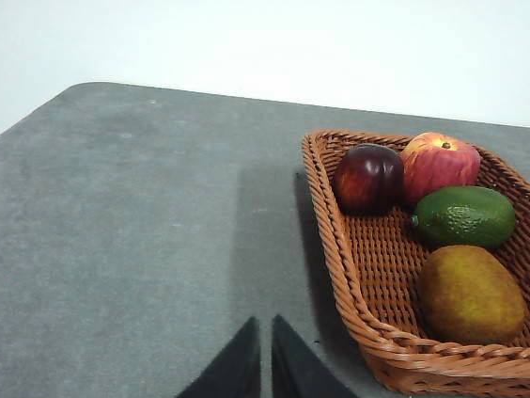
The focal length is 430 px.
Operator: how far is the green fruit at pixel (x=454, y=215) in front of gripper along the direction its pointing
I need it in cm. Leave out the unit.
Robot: 21.2
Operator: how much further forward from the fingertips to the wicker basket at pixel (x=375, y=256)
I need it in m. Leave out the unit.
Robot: 0.212
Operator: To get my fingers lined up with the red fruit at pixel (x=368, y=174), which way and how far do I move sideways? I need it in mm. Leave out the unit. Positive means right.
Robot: 88
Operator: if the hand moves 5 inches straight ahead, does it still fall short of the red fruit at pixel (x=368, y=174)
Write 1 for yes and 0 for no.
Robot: 1
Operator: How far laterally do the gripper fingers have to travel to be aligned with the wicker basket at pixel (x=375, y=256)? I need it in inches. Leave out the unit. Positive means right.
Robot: 3.4
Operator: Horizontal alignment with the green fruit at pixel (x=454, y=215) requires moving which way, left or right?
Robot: right
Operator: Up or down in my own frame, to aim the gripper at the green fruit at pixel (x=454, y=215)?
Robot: down
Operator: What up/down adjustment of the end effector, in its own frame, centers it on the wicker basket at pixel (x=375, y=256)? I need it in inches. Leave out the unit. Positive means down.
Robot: 2.9
